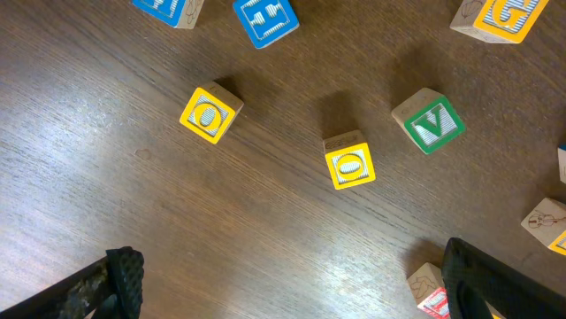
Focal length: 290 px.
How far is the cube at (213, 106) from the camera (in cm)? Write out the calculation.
True span ~ 3.7 cm
Endpoints: (196, 132), (225, 89)
Apparent span = sqrt((225 - 196)**2 + (132 - 89)**2) = 52 px
Distance = focal length * true span / apparent span = 290 * 3.7 / 52 = 20.6 cm
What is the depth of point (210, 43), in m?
0.207
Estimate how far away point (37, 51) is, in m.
0.219
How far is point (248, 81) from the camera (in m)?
0.216
